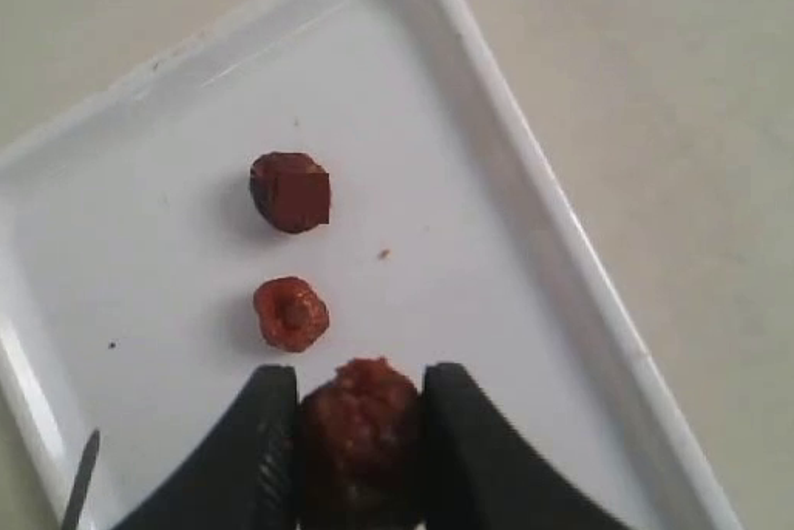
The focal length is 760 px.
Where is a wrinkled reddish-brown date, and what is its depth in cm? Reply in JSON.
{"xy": [291, 312], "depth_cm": 23.3}
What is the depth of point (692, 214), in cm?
21.9
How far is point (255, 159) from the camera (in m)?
0.250
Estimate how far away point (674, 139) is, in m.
0.220
